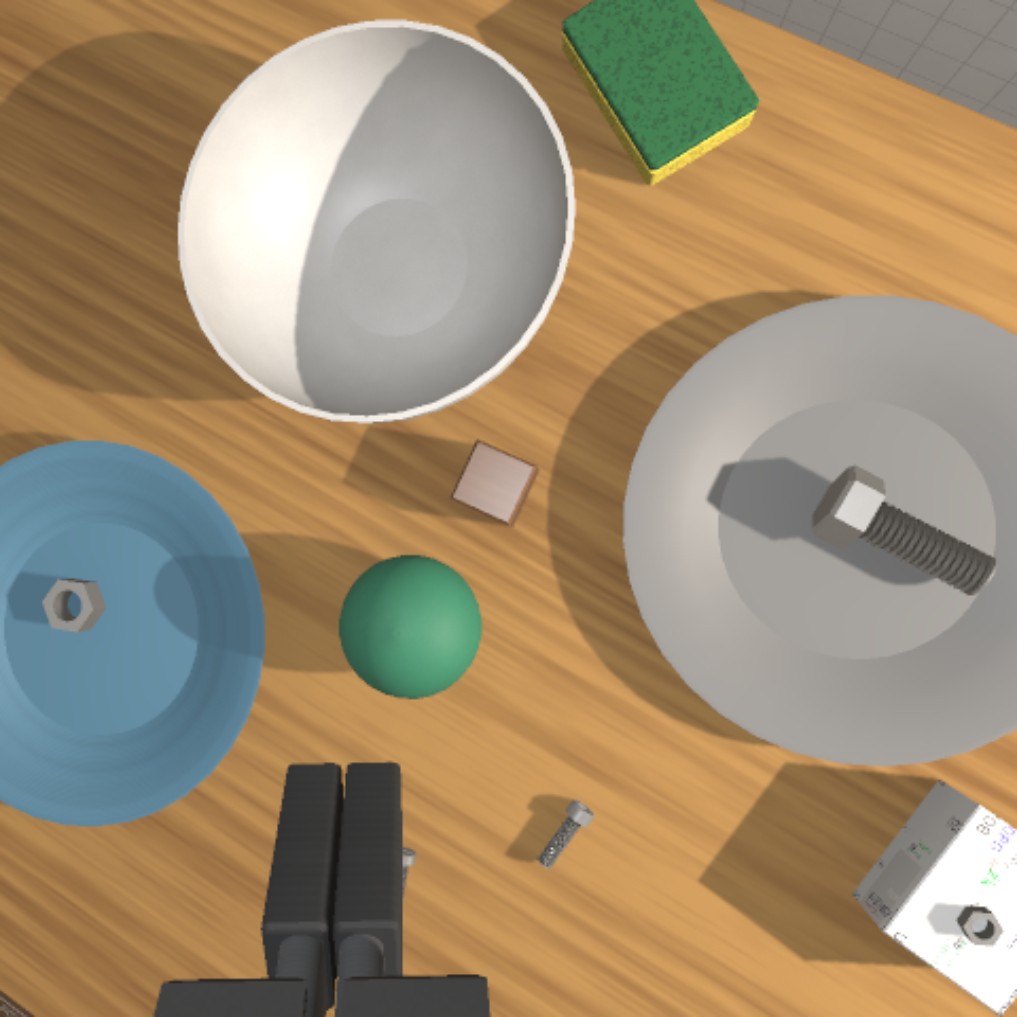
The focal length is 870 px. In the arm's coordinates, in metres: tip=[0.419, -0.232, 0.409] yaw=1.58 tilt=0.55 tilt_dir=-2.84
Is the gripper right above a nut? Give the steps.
Nut: pixel (984, 935)
Going straight down, the gripper lands at: (506, 614)
Gap right in the image ≈ 0.192 m
Gap up in the image ≈ -0.127 m
Image right, in the arm's axes = (cos(yaw), sin(yaw)) = (cos(1.58), sin(1.58)) = (-0.009, 1.000)
Image up, in the arm's axes = (-sin(yaw), cos(yaw)) = (-1.000, -0.009)
Move = gap right × image right + gap up × image up = 0.192 × (-0.009, 1.000) + (-0.127) × (-1.000, -0.009) = (0.125, 0.193) m
Goal = tip + move = (0.419, -0.232) + (0.125, 0.193) = (0.544, -0.039) m
Distance to move = √(0.125² + 0.193²) = 0.230 m
Lined up (within 0.02 m)? 0.230 ≥ 0.02, so no
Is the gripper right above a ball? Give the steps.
Ball: pixel (409, 626)
Going straight down, the gripper lands at: (506, 614)
Gap right in the image ≈ -0.037 m
Gap up in the image ≈ 0.000 m
Image right, in the arm's axes = (cos(yaw), sin(yaw)) = (cos(1.58), sin(1.58)) = (-0.009, 1.000)
Image up, in the arm's axes = (-sin(yaw), cos(yaw)) = (-1.000, -0.009)
Move = gap right × image right + gap up × image up = -0.037 × (-0.009, 1.000) + 0.000 × (-1.000, -0.009) = (0.000, -0.037) m
Goal = tip + move = (0.419, -0.232) + (0.000, -0.037) = (0.419, -0.269) m
Distance to move = √(0.000² + (-0.037)²) = 0.037 m
Lined up (within 0.02 m)? 0.037 ≥ 0.02, so no
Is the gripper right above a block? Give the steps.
Block: pixel (494, 484)
Going straight down, the gripper lands at: (506, 614)
Gap right in the image ≈ -0.001 m
Gap up in the image ≈ 0.063 m
Image right, in the arm's axes = (cos(yaw), sin(yaw)) = (cos(1.58), sin(1.58)) = (-0.009, 1.000)
Image up, in the arm's axes = (-sin(yaw), cos(yaw)) = (-1.000, -0.009)
Move = gap right × image right + gap up × image up = -0.001 × (-0.009, 1.000) + 0.063 × (-1.000, -0.009) = (-0.063, -0.002) m
Goal = tip + move = (0.419, -0.232) + (-0.063, -0.002) = (0.356, -0.234) m
Distance to move = √((-0.063)² + (-0.002)²) = 0.063 m
Lined up (within 0.02 m)? 0.063 ≥ 0.02, so no
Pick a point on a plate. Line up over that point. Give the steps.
Plate: pixel (859, 609)
Going straight down, the gripper lands at: (506, 614)
Gap right in the image ≈ 0.162 m
Gap up in the image ≈ 0.002 m
Image right, in the arm's axes = (cos(yaw), sin(yaw)) = (cos(1.58), sin(1.58)) = (-0.009, 1.000)
Image up, in the arm's axes = (-sin(yaw), cos(yaw)) = (-1.000, -0.009)
Move = gap right × image right + gap up × image up = 0.162 × (-0.009, 1.000) + 0.002 × (-1.000, -0.009) = (-0.003, 0.162) m
Goal = tip + move = (0.419, -0.232) + (-0.003, 0.162) = (0.416, -0.070) m
Distance to move = √((-0.003)² + 0.162²) = 0.162 m
Lined up before moving (within 0.02 m)? 0.162 ≥ 0.02, so no
